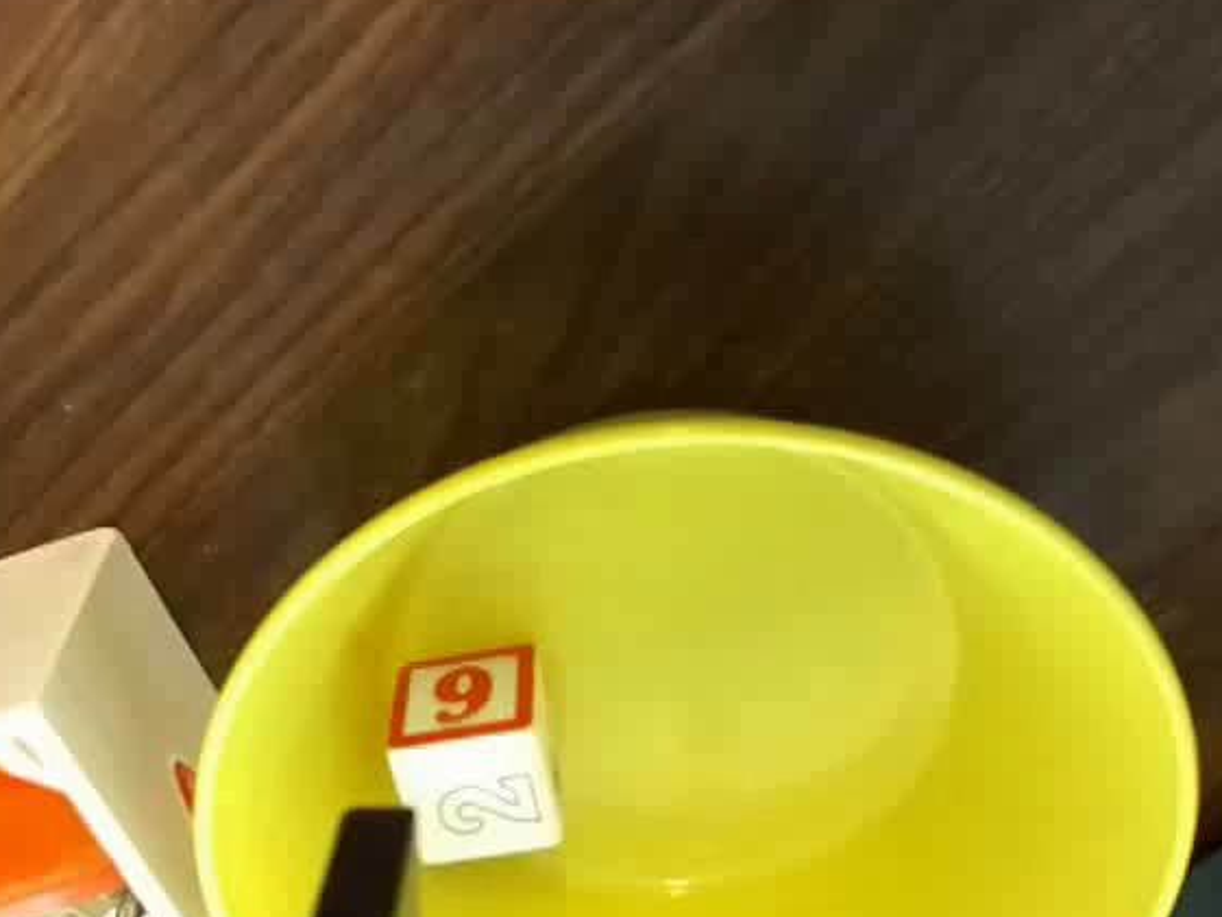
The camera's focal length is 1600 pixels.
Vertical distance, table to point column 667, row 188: 0.0 cm
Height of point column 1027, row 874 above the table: 4.2 cm
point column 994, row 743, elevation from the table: 2.1 cm
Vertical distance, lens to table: 27.8 cm
